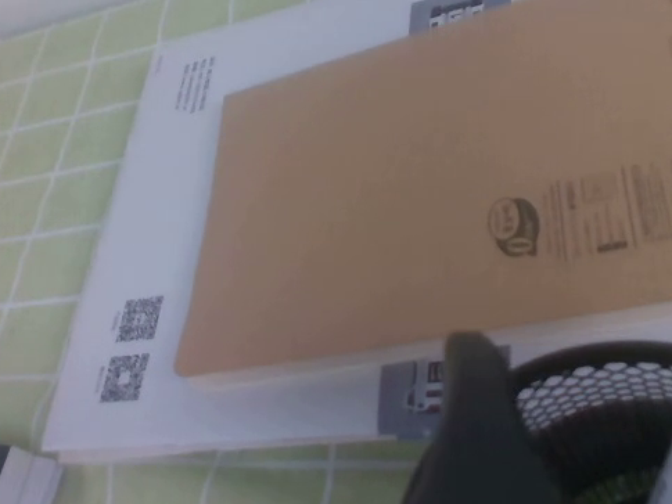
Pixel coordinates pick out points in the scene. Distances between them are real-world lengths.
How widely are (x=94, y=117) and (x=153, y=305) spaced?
16.4cm

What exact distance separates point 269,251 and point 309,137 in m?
0.055

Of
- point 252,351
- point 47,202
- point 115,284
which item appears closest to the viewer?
point 252,351

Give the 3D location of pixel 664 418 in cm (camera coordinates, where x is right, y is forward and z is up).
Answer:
(6.9, 17.9, -3.5)

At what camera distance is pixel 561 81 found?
0.300 m

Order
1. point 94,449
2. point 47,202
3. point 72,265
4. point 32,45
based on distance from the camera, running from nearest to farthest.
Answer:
1. point 94,449
2. point 72,265
3. point 47,202
4. point 32,45

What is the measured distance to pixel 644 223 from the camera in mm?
255

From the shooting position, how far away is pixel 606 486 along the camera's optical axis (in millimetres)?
185

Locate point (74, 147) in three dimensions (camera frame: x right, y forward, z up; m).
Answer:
(-0.145, 0.461, 0.058)

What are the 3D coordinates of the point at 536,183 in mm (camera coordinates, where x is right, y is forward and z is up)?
(67, 281, 23)

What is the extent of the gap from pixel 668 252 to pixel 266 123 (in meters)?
0.183

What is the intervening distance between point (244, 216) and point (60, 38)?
0.257 m

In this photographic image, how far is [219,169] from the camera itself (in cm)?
36.6

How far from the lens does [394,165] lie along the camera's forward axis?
0.315m

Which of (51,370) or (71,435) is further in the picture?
(51,370)

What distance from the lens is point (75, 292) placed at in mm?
403

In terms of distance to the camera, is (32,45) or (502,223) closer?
(502,223)

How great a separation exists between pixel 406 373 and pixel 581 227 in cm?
7.3

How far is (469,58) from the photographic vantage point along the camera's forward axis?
32.8 cm

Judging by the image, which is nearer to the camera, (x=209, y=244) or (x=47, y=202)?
(x=209, y=244)

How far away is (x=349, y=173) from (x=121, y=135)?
0.174 m

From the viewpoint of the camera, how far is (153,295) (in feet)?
1.153

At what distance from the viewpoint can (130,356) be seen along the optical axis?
33.9cm
